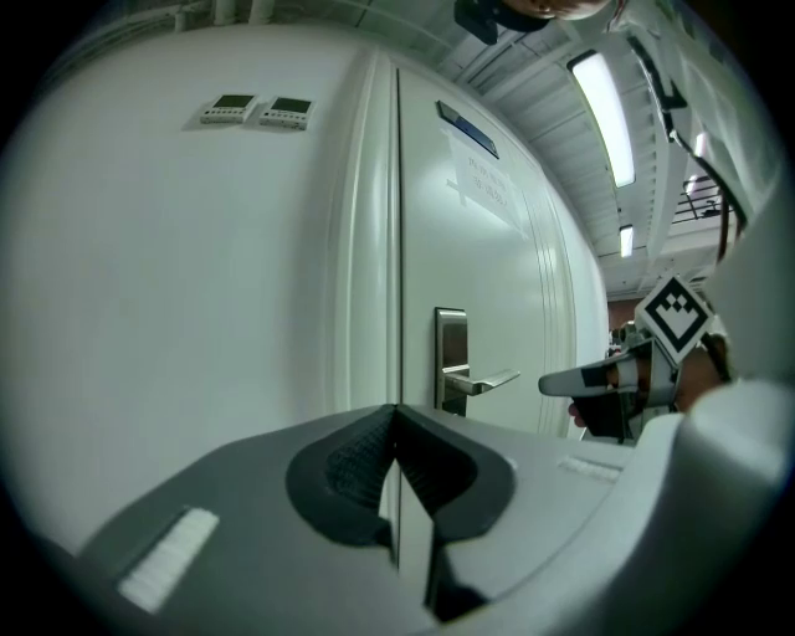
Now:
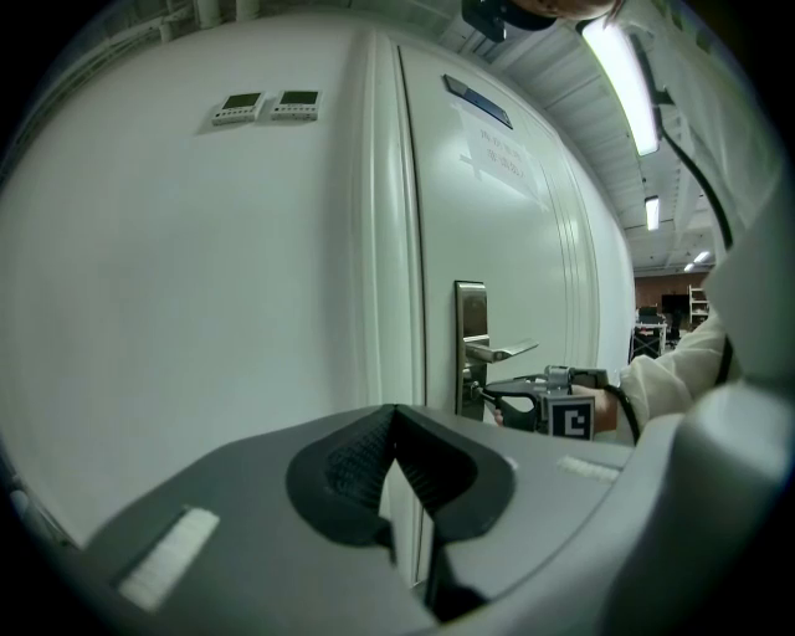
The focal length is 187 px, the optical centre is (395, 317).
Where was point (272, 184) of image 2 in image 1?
[250, 193]
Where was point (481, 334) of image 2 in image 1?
[461, 364]
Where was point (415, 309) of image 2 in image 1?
[392, 338]
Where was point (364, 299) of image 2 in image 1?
[336, 326]
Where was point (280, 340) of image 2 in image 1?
[241, 365]
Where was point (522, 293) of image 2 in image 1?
[502, 321]
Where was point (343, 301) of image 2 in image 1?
[314, 325]
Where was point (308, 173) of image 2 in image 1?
[289, 185]
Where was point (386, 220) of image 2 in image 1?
[367, 241]
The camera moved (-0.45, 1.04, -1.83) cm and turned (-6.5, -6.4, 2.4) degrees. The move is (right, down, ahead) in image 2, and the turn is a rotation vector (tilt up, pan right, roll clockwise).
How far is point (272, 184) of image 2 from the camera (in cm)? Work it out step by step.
In image 1: (250, 193)
Lens distortion: too large to triangulate
Depth by eye ≈ 20.5 cm
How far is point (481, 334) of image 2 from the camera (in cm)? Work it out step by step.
In image 1: (461, 364)
Lens distortion: small
Corrected for the turn = (461, 364) rotated by (6.5, 6.4, -2.4) degrees = (485, 340)
Disparity in y = 340 - 334 = 6 px, too small to triangulate
Depth by eye ≈ 32.3 cm
